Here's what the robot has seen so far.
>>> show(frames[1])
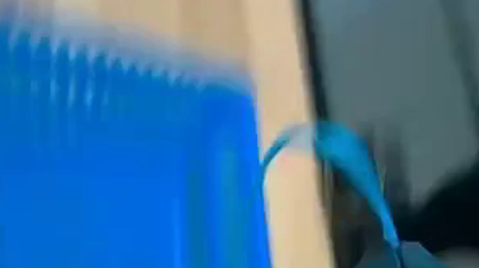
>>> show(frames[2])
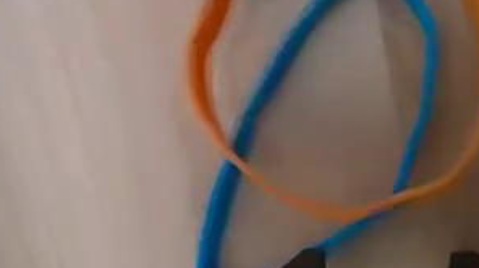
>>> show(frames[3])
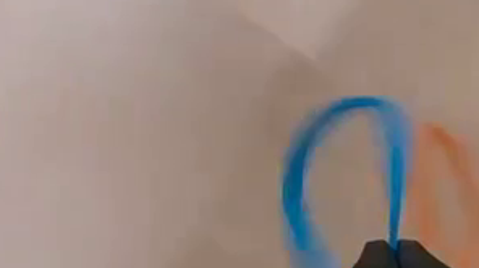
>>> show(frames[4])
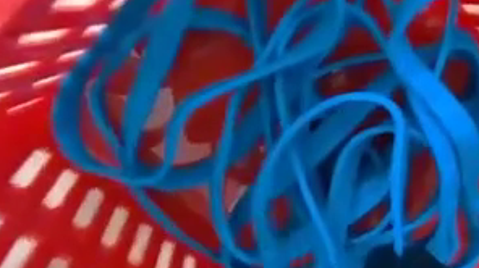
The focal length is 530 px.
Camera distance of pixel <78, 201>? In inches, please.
It's about 4.8 inches away.
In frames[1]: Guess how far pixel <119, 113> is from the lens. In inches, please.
10.0 inches, roughly.
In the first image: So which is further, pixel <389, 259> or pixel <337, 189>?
Looks like pixel <337, 189>.
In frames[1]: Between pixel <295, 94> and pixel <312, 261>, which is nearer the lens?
Pixel <312, 261> is nearer the lens.
